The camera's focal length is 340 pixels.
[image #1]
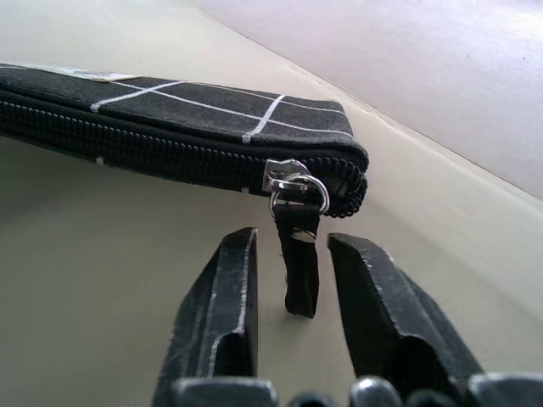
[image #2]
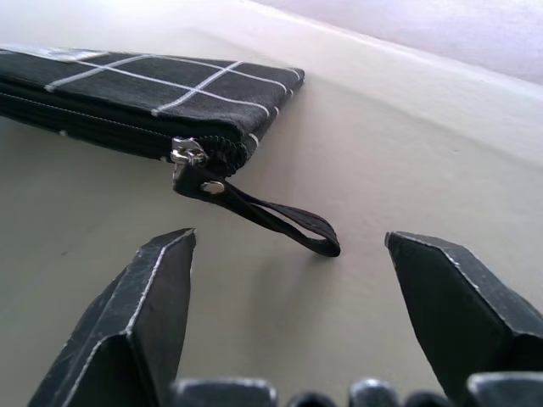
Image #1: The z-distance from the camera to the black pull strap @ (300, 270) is 9.8 cm.
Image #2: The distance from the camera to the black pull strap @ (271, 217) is 10.9 cm.
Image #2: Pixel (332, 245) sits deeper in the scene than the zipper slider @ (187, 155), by 3.9 cm.
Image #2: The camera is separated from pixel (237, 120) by 9.9 cm.
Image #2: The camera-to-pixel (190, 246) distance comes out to 9.8 cm.
